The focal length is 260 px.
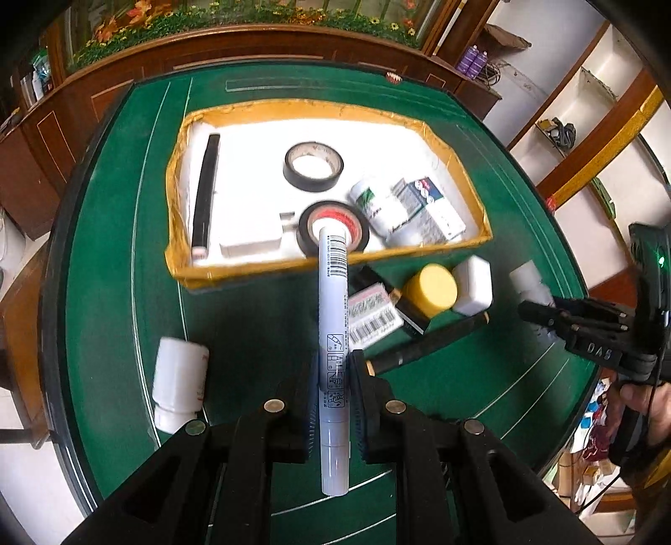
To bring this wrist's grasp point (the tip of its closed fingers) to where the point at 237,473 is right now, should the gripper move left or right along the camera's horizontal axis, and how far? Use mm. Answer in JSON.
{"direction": "left", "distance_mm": 23}

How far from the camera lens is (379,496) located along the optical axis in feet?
0.491

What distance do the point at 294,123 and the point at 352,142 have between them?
71 millimetres

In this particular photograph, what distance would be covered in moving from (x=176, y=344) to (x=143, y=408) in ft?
0.229

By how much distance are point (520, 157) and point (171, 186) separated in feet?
5.430

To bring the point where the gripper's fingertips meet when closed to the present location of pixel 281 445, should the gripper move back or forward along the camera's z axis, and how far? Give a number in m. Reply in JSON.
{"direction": "back", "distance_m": 0.066}

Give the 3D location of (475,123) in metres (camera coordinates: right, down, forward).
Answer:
(0.373, -0.428, 0.486)

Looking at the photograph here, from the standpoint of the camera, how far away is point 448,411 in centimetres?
19.1

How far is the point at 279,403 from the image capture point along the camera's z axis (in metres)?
0.079

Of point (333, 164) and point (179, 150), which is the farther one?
point (333, 164)

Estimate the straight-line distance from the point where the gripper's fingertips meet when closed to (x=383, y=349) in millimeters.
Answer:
80

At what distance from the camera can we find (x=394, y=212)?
20.9cm

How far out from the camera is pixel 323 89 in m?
0.350

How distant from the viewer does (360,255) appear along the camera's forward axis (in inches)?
6.75

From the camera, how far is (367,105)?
35.6 cm

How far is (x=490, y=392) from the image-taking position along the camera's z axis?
207 mm

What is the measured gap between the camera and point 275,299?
0.635 ft

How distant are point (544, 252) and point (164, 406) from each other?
0.546m

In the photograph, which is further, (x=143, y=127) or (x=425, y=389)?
(x=143, y=127)

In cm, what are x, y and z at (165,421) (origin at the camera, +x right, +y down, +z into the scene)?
(-10.2, 8.2, 11.7)

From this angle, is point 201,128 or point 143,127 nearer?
point 201,128

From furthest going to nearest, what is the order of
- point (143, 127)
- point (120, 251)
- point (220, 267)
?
point (143, 127) → point (120, 251) → point (220, 267)

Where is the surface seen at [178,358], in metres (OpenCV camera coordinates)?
(-0.093, 0.042, 0.131)

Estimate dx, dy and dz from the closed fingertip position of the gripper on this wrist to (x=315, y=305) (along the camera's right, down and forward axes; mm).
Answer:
(-12, -21, 69)

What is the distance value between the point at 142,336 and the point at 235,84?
1.355 ft

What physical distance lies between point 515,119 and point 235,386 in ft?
6.114

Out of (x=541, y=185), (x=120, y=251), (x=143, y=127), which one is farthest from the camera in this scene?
(x=541, y=185)
